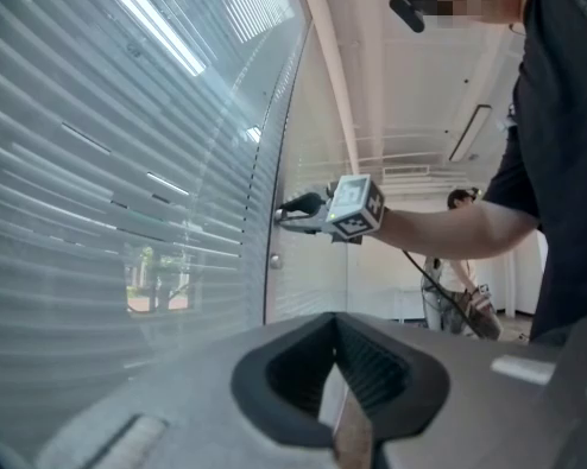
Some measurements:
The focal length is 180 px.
- 3D distance between the spot at (203,83) and the spot at (371,68) (cm): 266.8
- Euclidean distance the spot at (228,270) to the spot at (227,108) (cm): 26.8
- nearest to cam (the spot at (203,83)|the spot at (227,108)): spot at (203,83)
- the spot at (184,158) camera distance (cm): 20.8
